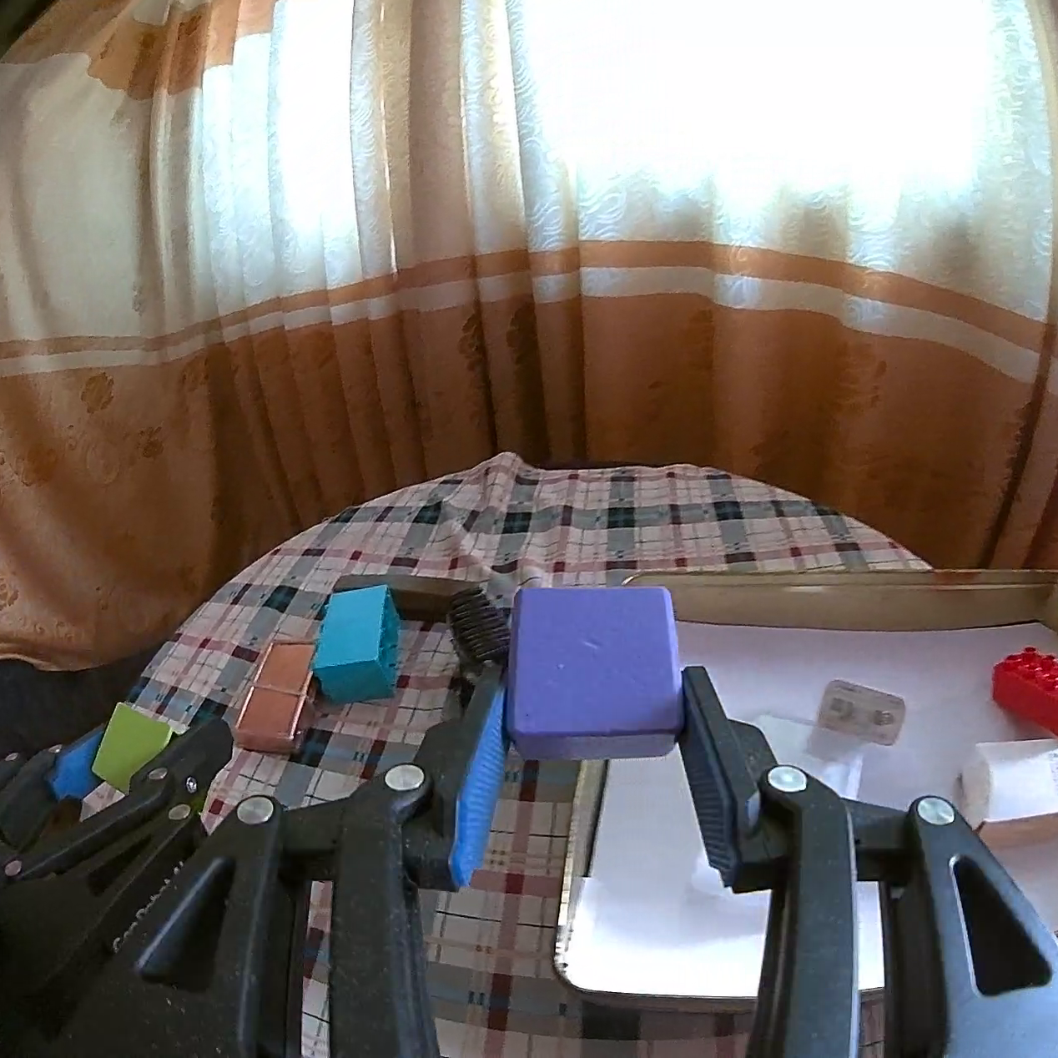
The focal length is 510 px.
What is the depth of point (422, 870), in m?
0.063
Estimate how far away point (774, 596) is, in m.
0.258
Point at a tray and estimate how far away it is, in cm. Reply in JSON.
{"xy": [795, 600], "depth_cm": 25.8}
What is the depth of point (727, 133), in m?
0.376
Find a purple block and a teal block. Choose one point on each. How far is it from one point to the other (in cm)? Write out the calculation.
Purple block: pixel (596, 675), depth ≈ 11.0 cm
Teal block: pixel (355, 664), depth ≈ 24.3 cm
Offset across the image ≈ 12.8 cm
Depth offset = 24.3 - 11.0 = 13.3 cm
Straight-line distance = √(offset across the image² + depth offset²) = √(12.8² + 13.3²) = 18.5 cm
